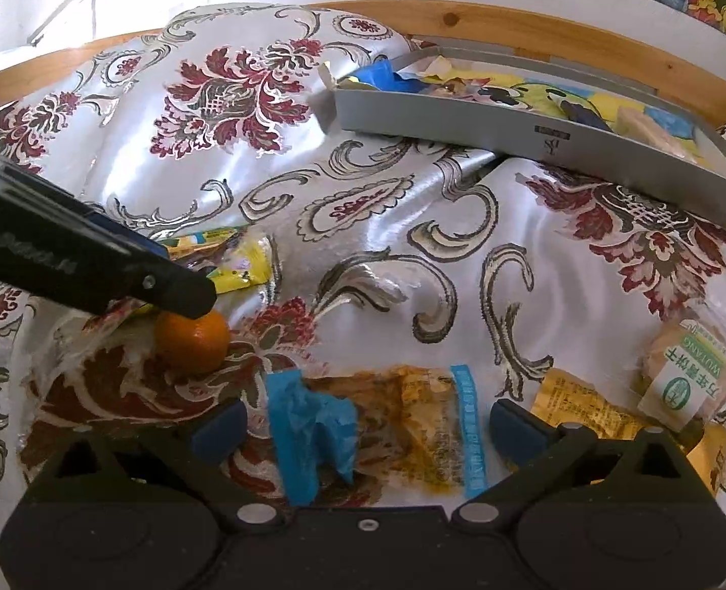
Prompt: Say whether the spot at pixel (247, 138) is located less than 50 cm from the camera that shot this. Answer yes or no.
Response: yes

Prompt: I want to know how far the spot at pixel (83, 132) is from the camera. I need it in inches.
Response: about 10.8 in

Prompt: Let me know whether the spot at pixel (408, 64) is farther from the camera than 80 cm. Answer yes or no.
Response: no

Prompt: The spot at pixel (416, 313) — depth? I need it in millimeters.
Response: about 177 mm

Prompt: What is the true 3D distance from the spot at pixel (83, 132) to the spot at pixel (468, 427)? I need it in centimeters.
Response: about 40.6 cm

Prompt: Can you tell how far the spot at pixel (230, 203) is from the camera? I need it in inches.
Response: about 9.7 in

